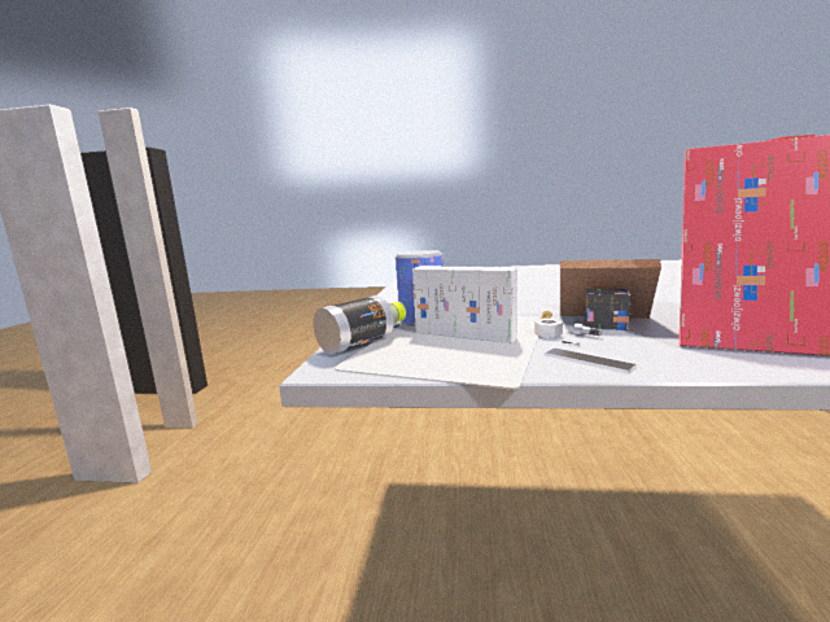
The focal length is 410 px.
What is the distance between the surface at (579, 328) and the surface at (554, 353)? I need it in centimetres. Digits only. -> 8.7
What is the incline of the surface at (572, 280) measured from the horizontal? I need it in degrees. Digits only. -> 56
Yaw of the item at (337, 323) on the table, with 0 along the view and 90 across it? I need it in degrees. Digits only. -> 45
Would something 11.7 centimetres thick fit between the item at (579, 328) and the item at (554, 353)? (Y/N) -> N
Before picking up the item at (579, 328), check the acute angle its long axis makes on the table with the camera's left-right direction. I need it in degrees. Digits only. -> 40
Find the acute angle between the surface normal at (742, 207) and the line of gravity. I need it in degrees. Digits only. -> 69
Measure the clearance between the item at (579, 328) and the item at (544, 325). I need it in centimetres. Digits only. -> 1.4
